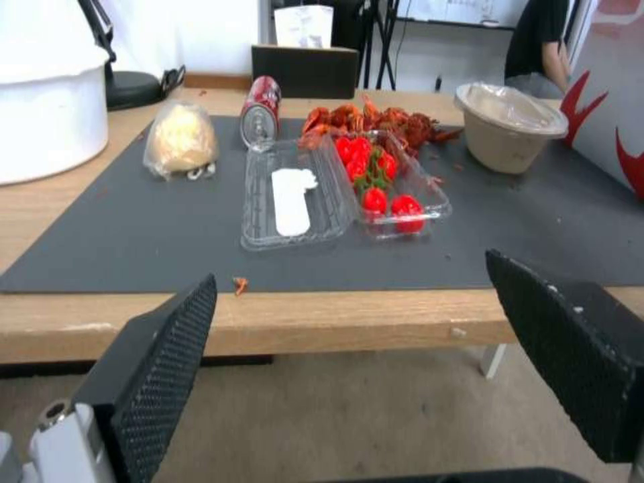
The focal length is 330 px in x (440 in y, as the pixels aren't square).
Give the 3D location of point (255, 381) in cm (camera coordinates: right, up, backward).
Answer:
(-23.0, -35.7, -114.3)

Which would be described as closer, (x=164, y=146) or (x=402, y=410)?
(x=164, y=146)

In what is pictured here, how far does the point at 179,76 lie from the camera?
0.72 metres

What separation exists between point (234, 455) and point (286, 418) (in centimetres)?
17.9

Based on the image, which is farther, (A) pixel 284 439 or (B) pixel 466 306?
(A) pixel 284 439

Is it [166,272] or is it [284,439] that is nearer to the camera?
[166,272]

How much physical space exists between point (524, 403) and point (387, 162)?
1.09 m

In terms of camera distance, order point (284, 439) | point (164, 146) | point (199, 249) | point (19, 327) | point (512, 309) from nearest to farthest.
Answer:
1. point (512, 309)
2. point (19, 327)
3. point (199, 249)
4. point (164, 146)
5. point (284, 439)

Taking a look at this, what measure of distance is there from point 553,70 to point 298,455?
2.35 meters

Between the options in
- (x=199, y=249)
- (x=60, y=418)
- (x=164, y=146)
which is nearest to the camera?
(x=60, y=418)

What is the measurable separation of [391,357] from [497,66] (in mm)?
2582

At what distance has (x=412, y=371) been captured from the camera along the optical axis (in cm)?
120.9

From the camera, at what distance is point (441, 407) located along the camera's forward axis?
1.11 metres

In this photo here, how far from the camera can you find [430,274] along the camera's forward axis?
0.30m

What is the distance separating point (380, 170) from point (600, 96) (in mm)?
403

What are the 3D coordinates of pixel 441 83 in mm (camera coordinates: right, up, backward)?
(1074, 1086, -2891)

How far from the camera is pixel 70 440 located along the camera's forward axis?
2.41 inches

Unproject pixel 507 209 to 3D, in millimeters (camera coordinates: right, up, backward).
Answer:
(231, 33, -399)

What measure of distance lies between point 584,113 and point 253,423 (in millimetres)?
1006

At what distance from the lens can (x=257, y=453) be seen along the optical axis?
960mm

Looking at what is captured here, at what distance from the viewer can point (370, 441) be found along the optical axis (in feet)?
3.30

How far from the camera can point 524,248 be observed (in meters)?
0.34

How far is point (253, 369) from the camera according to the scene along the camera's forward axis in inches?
46.48
